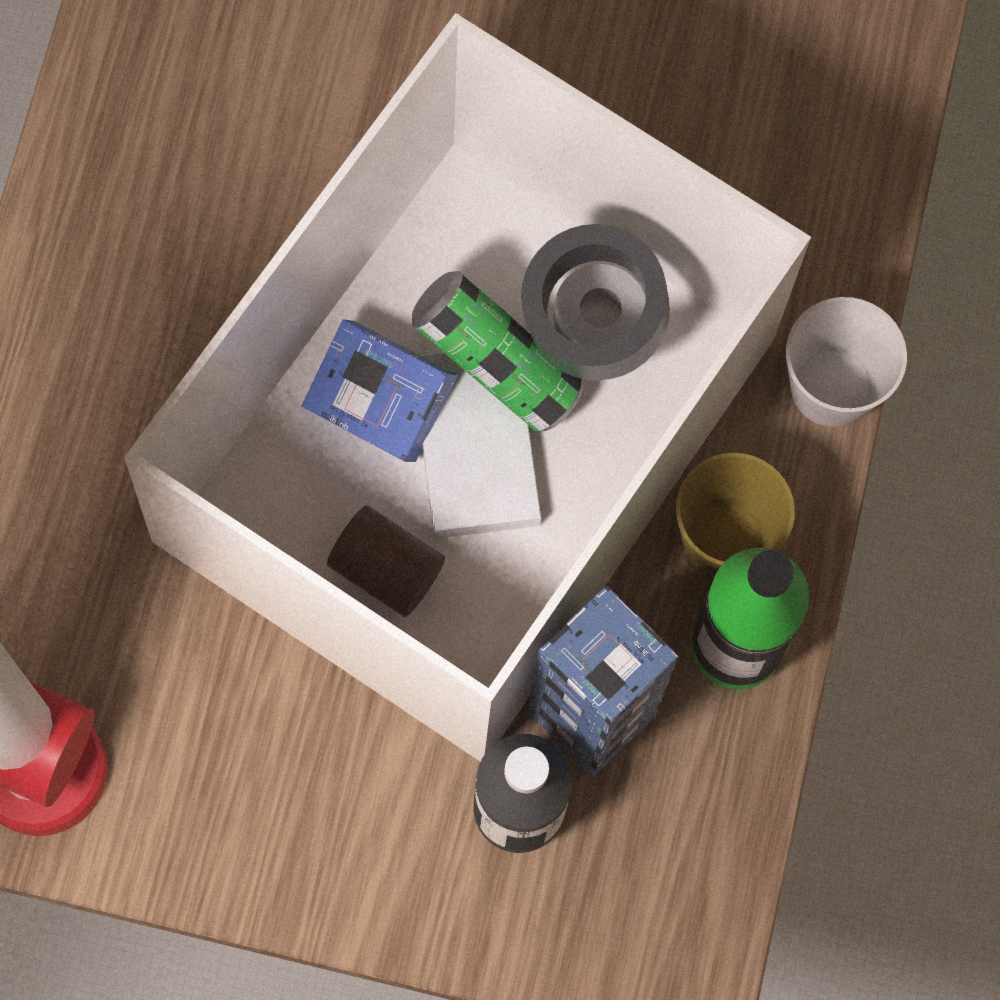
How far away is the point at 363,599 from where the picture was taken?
2.173 m

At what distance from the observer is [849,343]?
2222 millimetres

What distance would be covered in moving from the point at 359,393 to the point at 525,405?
124 mm

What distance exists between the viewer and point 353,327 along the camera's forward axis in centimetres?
217.4

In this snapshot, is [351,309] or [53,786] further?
[351,309]

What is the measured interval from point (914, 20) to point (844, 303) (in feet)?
0.945

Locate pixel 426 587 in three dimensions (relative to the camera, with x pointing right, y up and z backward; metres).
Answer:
(-0.054, -0.065, -2.157)

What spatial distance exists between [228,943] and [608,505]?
0.432 metres

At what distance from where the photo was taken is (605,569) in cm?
211.0

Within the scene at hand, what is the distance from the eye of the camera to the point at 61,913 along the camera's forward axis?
2.934m

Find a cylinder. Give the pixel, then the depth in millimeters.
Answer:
(385, 560), 2126 millimeters

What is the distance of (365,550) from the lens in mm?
2128

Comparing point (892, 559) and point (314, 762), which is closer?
point (314, 762)

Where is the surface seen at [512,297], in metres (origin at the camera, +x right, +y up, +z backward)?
(0.010, 0.156, -2.242)

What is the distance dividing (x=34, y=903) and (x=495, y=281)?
1013 mm

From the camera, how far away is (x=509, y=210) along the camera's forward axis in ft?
7.421

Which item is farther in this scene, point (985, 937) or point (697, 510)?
point (985, 937)

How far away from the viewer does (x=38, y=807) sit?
209.1 cm

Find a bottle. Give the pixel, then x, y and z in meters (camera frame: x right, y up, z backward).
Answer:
(521, 792), at (0.015, -0.201, -1.995)
